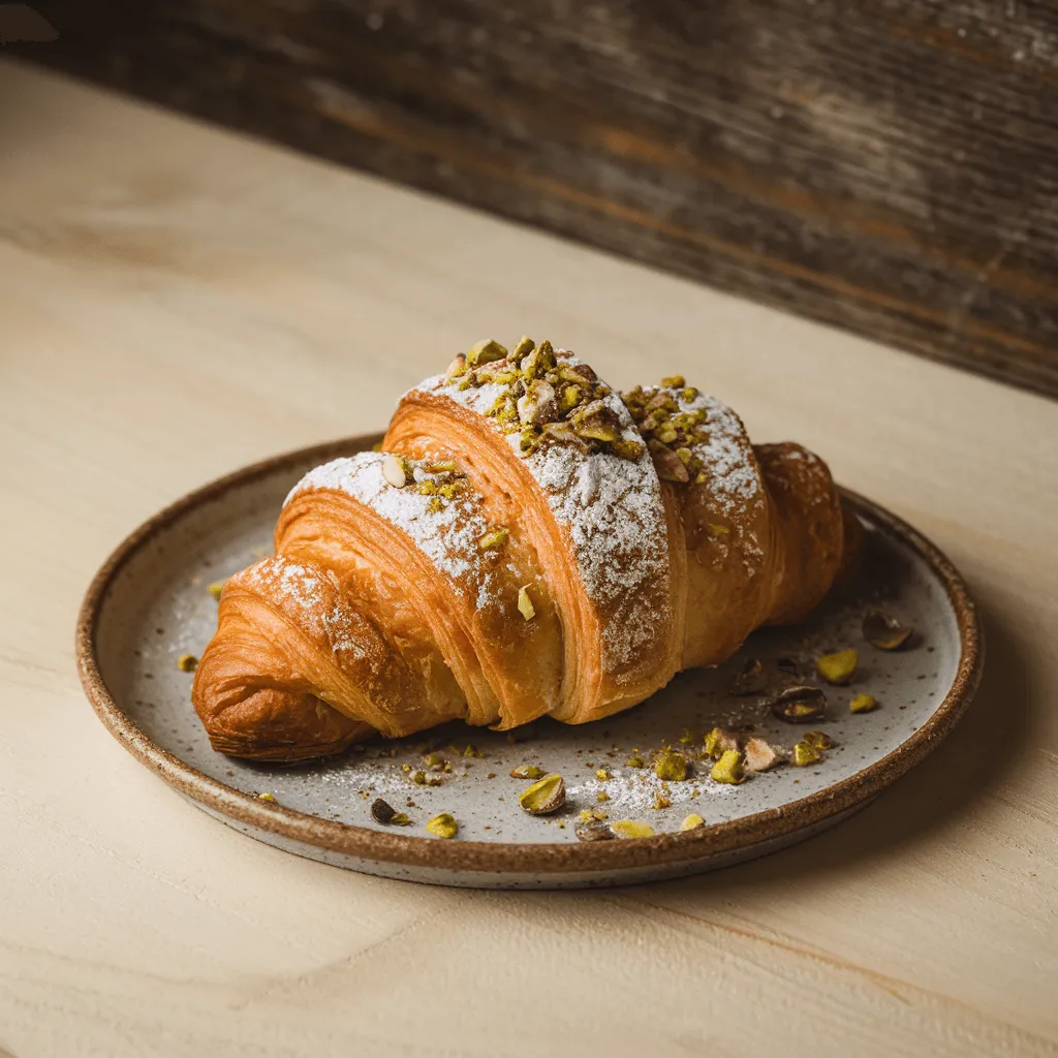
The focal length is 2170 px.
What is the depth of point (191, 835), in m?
0.496
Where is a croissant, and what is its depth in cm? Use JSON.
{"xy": [516, 561], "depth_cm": 50.8}
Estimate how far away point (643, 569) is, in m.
0.504
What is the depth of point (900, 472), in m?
0.659
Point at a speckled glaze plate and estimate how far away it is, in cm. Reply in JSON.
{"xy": [477, 779], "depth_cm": 50.3}
